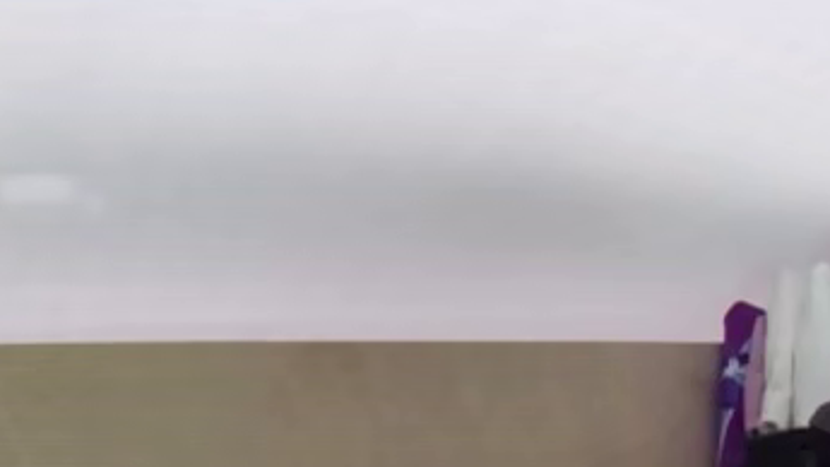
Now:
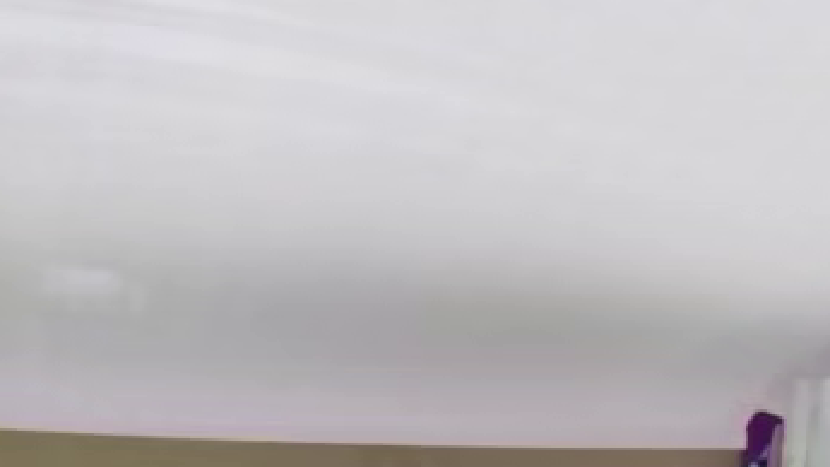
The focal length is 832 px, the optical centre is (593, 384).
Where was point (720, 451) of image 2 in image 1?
[696, 345]
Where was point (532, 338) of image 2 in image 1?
[494, 221]
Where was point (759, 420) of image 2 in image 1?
[738, 311]
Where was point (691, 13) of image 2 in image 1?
out of view
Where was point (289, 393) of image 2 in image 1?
[225, 288]
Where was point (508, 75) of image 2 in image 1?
out of view
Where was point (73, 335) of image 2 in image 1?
out of view
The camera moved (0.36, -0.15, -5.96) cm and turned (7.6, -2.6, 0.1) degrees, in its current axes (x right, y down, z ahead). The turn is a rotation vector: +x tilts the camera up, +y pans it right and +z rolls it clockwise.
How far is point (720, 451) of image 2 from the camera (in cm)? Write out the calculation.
Same point in image 1: (696, 345)
Lens distortion: small
Without the rotation = (696, 345) rotated by (-7.6, 2.6, -0.1) degrees = (735, 455)
Shift in x = 735 - 720 = 15 px
Pixels from centre = 735 - 593 = 142 px
Depth = (focal length * move right - pixels from centre * move ahead) / shift = (832 * 0.36 - 142 * (-5.96)) / 15 = (299.52 - (-846.32)) / 15 = 1145.84 / 15 = 76.4 cm
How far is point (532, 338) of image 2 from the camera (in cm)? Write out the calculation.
Same point in image 1: (494, 221)
Lens distortion: small
Without the rotation = (494, 221) rotated by (-7.6, 2.6, -0.1) degrees = (533, 334)
Shift in y = 334 - 338 = -4 px, too small to triangulate
Depth by eye ~ 63.7 cm
